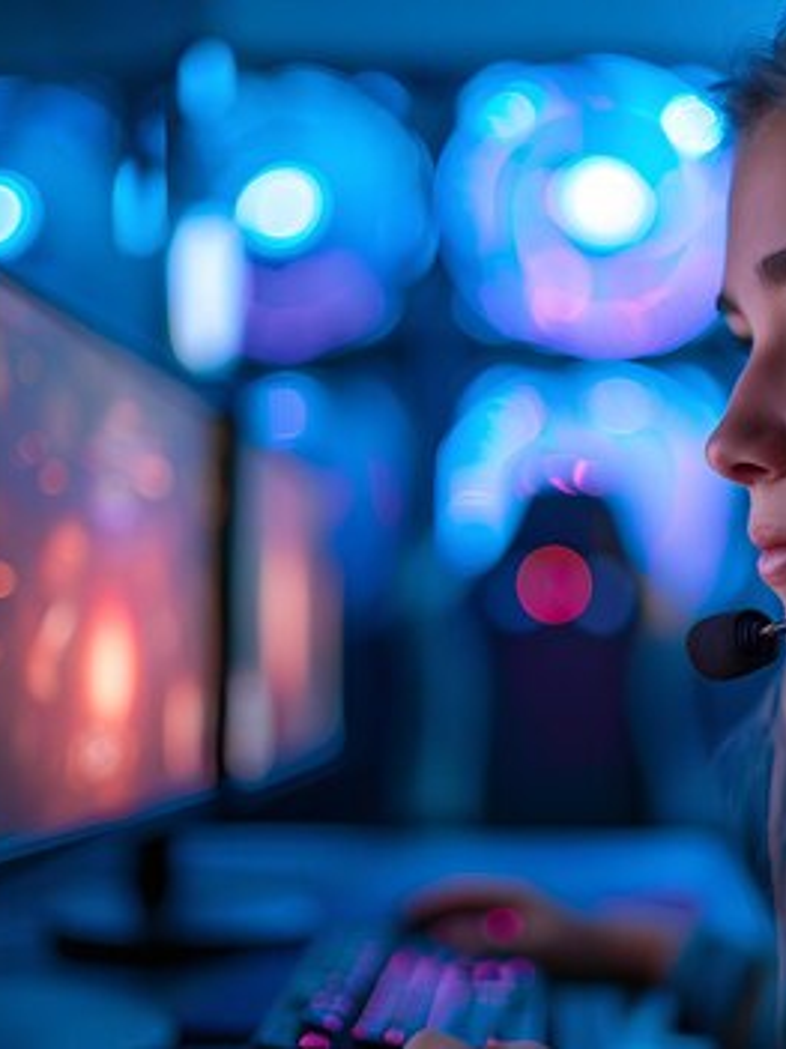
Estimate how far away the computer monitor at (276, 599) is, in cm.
153.6
